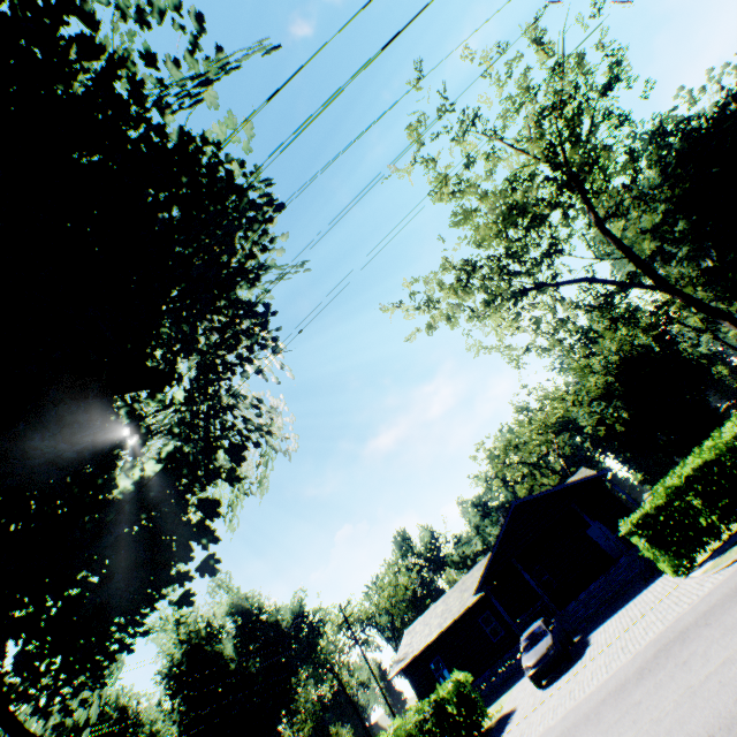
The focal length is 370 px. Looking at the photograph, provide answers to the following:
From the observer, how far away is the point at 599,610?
1903 centimetres

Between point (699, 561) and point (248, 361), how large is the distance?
674 inches

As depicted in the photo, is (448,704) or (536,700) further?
(448,704)

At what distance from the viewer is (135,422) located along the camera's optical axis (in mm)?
8977

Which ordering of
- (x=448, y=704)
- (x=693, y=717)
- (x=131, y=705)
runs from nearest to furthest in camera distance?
(x=693, y=717) → (x=448, y=704) → (x=131, y=705)

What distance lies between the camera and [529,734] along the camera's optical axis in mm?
11156

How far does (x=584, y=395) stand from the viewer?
180 feet

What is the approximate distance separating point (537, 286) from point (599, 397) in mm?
33938

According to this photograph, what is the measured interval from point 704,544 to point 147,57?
2189cm

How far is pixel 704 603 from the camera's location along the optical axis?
370 inches

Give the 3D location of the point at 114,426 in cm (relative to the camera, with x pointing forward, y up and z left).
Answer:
(828, -131, 571)

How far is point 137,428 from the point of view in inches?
420

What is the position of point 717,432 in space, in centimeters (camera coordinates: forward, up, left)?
(2327, -404, -2207)

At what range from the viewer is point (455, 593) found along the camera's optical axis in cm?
3058

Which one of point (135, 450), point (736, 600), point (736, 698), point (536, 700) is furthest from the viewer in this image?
point (536, 700)

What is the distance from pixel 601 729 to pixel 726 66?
75.1 meters

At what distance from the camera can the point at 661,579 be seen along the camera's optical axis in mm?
15414

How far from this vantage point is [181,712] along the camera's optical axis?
56.5 metres

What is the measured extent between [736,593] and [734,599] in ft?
0.89

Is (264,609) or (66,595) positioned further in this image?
(264,609)

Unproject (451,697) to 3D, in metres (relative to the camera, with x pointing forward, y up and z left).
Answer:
(16.36, -14.60, -3.71)

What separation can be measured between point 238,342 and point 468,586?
2872cm

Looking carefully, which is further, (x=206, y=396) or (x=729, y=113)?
(x=729, y=113)
